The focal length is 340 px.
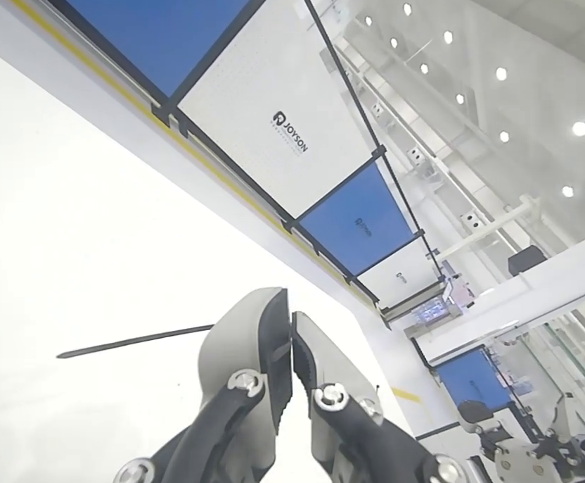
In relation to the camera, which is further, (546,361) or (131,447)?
(546,361)

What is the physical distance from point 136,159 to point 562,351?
532.8 cm

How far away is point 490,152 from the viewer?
15.860 ft

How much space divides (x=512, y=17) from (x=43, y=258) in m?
4.709

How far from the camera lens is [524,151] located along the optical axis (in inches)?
166.14

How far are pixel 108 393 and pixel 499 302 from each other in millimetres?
3756

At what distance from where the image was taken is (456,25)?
433.2cm

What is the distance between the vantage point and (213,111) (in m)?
2.128

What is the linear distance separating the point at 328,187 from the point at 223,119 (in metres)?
0.859

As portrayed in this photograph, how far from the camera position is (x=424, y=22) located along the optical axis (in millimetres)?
4774

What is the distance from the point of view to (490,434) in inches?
15.70

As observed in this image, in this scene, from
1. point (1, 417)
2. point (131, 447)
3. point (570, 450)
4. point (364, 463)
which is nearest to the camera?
point (364, 463)

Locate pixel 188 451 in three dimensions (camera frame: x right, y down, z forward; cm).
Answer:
(-2.4, 4.7, 6.7)

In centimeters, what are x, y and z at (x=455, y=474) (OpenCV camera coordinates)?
(3.6, 5.0, 6.3)

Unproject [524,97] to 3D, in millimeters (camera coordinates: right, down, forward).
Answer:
(2509, -1551, 3881)

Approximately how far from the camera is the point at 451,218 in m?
4.726

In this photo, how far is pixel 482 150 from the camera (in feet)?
16.098

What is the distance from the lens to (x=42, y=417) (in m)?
0.151

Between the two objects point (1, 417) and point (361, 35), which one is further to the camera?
point (361, 35)

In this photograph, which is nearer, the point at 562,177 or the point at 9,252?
the point at 9,252

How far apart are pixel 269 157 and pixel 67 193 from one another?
2.143 metres

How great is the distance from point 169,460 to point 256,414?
0.026 metres

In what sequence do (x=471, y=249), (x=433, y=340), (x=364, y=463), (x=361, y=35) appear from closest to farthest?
1. (x=364, y=463)
2. (x=433, y=340)
3. (x=471, y=249)
4. (x=361, y=35)
